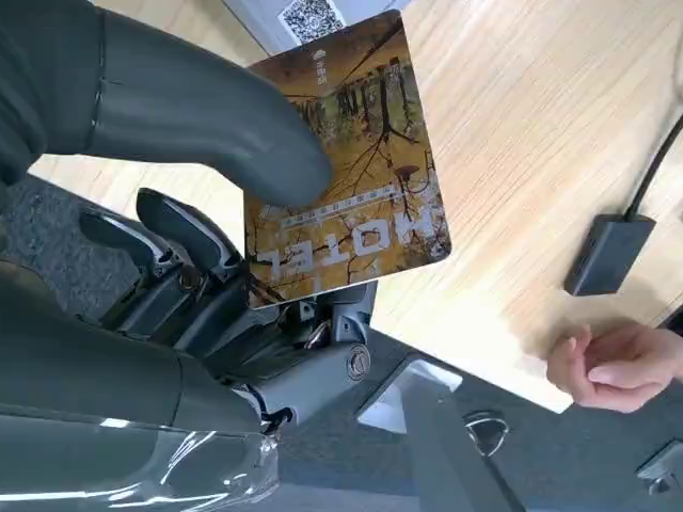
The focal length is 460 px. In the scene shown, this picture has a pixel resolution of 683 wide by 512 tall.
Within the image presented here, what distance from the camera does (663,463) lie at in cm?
299.5

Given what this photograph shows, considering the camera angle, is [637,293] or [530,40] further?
[637,293]

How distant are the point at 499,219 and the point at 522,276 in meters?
0.068

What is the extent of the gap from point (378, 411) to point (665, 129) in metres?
1.447

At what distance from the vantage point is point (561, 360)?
1.310 ft

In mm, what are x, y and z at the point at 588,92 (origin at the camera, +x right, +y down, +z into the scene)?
(155, -103, 294)

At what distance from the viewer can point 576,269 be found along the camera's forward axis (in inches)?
14.83

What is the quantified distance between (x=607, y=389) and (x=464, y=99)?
28.1cm

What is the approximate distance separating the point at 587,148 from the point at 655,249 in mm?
154

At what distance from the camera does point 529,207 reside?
333 mm

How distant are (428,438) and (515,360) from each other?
112.0cm

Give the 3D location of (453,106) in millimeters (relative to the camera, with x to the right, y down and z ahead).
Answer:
(63, -85, 265)

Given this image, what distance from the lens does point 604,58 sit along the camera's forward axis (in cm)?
28.3

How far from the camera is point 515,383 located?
1.499ft

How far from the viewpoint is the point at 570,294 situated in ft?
1.264

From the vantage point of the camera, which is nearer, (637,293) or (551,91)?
(551,91)

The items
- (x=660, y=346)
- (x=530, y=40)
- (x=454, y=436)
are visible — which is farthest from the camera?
(x=454, y=436)

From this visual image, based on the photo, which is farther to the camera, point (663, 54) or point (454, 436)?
point (454, 436)

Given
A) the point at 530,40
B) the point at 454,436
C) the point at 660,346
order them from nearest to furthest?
1. the point at 530,40
2. the point at 660,346
3. the point at 454,436

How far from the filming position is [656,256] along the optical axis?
415 millimetres

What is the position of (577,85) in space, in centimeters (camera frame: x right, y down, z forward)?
(14.5, -10.5, 28.8)

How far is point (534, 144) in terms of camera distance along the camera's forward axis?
0.991 ft

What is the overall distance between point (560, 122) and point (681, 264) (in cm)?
23.8
